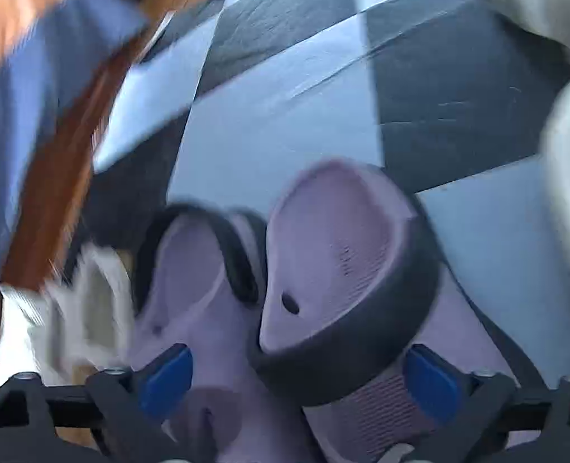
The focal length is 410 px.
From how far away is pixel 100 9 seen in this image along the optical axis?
0.854m

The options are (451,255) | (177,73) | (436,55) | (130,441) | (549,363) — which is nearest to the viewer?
(130,441)

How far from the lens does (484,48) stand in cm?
31.2

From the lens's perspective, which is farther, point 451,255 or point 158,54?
point 158,54

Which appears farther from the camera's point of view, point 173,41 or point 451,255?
point 173,41

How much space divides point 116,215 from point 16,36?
19.72 inches

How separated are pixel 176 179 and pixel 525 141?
387 millimetres

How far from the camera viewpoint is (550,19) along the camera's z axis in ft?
0.697

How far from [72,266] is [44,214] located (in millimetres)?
185

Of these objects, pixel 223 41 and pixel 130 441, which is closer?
pixel 130 441

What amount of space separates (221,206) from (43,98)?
538 millimetres

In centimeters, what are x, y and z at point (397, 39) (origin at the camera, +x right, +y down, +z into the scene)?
(11.4, -19.9, 38.4)

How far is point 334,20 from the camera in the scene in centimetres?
47.1

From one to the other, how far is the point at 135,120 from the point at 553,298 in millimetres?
680

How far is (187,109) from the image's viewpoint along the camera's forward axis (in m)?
0.574

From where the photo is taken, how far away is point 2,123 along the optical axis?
60.5 centimetres

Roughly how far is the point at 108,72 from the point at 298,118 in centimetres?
71.1

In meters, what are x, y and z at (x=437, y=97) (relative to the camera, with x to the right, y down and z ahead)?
(0.126, -0.113, 0.317)

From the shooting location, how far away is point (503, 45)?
11.83 inches

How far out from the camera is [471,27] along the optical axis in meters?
0.332

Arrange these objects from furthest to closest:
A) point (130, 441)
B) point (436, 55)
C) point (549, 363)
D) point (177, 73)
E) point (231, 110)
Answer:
point (177, 73) > point (231, 110) > point (436, 55) > point (549, 363) > point (130, 441)

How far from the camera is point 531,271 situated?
0.707 ft

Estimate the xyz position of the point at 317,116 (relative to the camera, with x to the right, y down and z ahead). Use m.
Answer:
(0.032, -0.112, 0.394)
